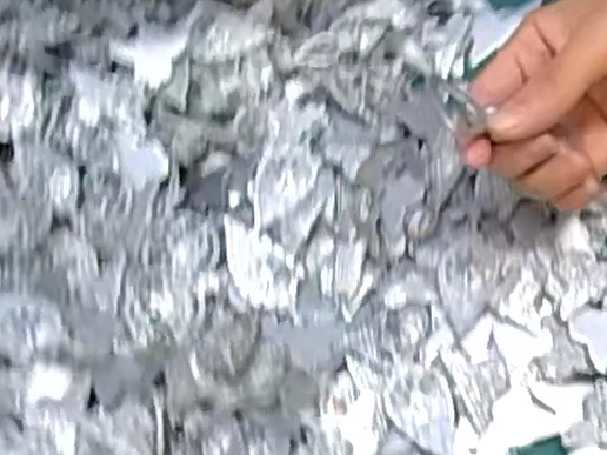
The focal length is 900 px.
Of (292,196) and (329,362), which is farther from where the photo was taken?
(292,196)

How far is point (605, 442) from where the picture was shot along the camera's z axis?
0.338m

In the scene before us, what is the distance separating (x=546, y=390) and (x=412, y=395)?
0.056m

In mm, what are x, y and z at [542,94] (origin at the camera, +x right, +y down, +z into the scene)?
(86, -48, 318)

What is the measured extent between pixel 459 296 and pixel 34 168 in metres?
0.206

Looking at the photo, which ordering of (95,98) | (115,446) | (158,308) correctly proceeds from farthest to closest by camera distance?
(95,98) > (158,308) > (115,446)

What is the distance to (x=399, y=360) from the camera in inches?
14.48

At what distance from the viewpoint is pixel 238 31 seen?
46.0 cm

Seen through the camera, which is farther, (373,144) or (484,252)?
(373,144)

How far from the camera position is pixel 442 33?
458 mm

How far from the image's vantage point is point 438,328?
0.379 m

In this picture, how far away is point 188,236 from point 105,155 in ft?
0.193

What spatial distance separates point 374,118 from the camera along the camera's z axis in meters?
0.425

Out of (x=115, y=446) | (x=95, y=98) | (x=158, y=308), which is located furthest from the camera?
(x=95, y=98)

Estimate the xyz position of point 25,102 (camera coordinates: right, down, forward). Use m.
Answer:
(-0.129, -0.057, 0.449)

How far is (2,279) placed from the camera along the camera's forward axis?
0.399m

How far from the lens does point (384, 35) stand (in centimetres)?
46.9

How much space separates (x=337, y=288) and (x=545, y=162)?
111mm

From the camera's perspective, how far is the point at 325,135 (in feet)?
1.439

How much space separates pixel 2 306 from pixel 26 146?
89 millimetres

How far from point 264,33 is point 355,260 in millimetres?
132

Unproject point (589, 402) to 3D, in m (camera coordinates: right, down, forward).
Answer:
(0.116, 0.071, 0.348)
